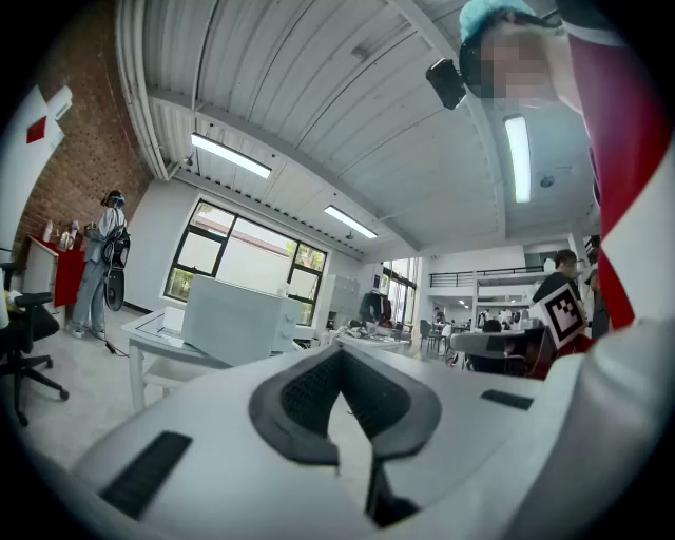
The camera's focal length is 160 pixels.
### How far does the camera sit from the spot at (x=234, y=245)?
That's 3.05 meters.

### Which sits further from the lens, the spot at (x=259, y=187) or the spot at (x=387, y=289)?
The spot at (x=387, y=289) is the farther one.

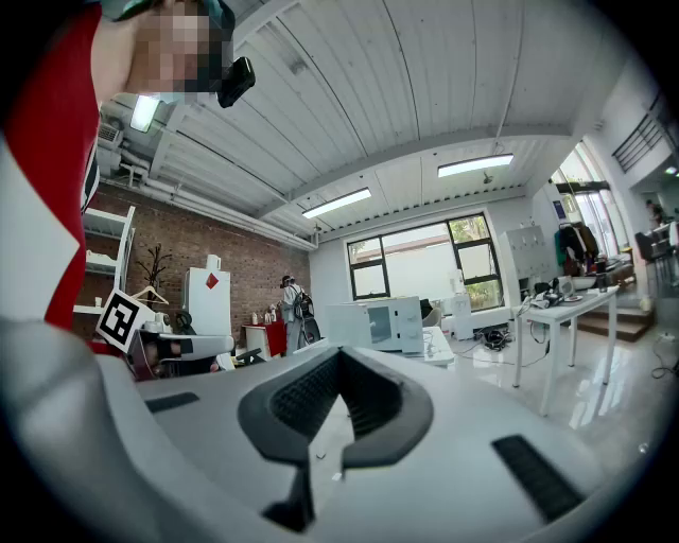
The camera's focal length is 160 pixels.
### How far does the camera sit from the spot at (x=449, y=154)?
That's 1.77 meters.

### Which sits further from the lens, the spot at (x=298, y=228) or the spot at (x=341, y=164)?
The spot at (x=298, y=228) is the farther one.

